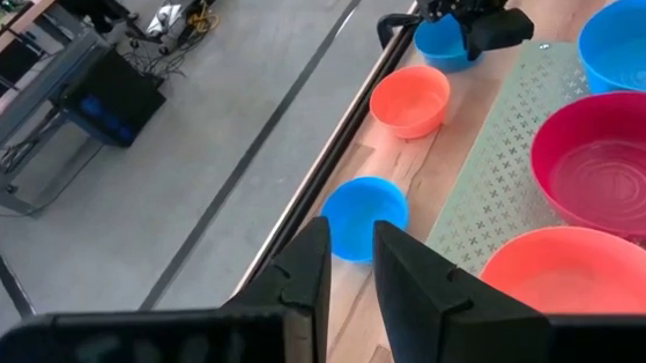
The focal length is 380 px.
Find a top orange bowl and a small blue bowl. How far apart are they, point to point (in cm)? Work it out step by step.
Top orange bowl: at (410, 96), depth ≈ 60.5 cm
Small blue bowl: at (438, 38), depth ≈ 64.2 cm
Gap across the image ≈ 12.1 cm
Depth gap = 64.2 - 60.5 = 3.7 cm
Distance = √(gap across the image² + depth gap²) = √(12.1² + 3.7²) = 12.7 cm
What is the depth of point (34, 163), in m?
3.06
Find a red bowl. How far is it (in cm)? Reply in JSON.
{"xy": [608, 155], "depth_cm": 30.1}
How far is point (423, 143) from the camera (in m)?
0.56
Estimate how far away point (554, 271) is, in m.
0.27
